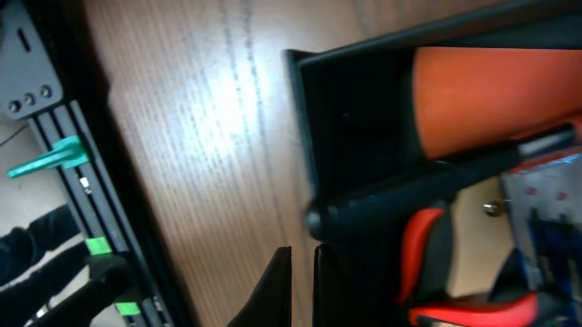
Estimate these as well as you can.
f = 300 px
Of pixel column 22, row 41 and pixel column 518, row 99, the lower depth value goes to pixel column 518, row 99.
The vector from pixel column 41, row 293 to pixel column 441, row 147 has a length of 1443 mm.
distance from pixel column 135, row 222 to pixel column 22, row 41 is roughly 147 mm
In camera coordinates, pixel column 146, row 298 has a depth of 83 mm.
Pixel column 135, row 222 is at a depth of 237 mm.
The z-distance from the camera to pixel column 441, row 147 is 149 mm.
